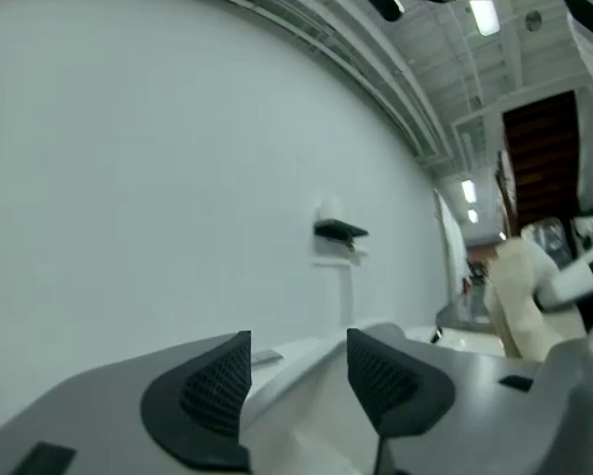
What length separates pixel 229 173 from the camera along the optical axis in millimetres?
586

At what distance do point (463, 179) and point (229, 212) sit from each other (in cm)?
404.2

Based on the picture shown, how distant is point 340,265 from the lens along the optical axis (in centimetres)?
83.6

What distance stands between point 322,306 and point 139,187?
0.740 metres

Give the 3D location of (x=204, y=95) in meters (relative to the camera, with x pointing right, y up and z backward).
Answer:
(-0.344, 0.538, -0.569)

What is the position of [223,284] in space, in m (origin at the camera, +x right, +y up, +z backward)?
(-0.211, -0.134, -0.510)

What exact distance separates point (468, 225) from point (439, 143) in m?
2.871

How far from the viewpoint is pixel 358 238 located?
38.06 inches

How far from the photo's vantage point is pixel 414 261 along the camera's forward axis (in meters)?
1.479

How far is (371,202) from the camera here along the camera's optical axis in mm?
1138

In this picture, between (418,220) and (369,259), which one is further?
(418,220)

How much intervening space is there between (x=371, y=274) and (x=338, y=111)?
1.098 meters

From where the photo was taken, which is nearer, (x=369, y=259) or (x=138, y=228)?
(x=138, y=228)

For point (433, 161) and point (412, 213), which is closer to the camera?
point (412, 213)

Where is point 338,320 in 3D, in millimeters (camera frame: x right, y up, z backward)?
(185, -361, -766)

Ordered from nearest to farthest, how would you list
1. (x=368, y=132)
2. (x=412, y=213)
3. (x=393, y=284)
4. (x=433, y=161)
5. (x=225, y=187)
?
1. (x=225, y=187)
2. (x=393, y=284)
3. (x=368, y=132)
4. (x=412, y=213)
5. (x=433, y=161)

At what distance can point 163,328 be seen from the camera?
0.387m

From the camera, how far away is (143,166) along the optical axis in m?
0.423

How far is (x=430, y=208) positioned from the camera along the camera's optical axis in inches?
91.52

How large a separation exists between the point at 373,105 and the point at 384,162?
2.718 feet

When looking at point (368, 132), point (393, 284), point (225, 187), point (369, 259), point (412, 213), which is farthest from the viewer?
point (412, 213)

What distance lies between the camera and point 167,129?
47.5 centimetres

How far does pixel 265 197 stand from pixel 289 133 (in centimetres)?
36.7
